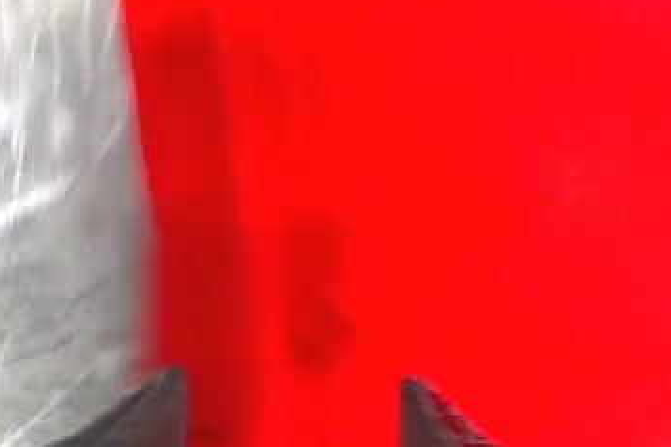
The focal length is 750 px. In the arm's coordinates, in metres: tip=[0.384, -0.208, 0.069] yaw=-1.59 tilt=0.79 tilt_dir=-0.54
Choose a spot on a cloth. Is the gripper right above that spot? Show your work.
Cloth: at (526, 127)
Going straight down, the gripper lands at: (211, 331)
Gap right in the picture ≈ 0.095 m
Gap up in the picture ≈ 0.054 m
Picture right, in the arm's axes = (cos(yaw), sin(yaw)) = (cos(-1.59), sin(-1.59)) = (-0.019, -1.000)
Picture up, in the arm's axes = (-sin(yaw), cos(yaw)) = (1.000, -0.019)
Move = gap right * picture right + gap up * picture up = 0.095 * (-0.019, -1.000) + 0.054 * (1.000, -0.019) = (0.052, -0.096) m
Target = tip + move = (0.384, -0.208) + (0.052, -0.096) = (0.436, -0.304) m
Distance to move = sqrt(0.052^2 + (-0.096)^2) = 0.109 m
Lined up (within 0.02 m)? 0.109 >= 0.02, so no
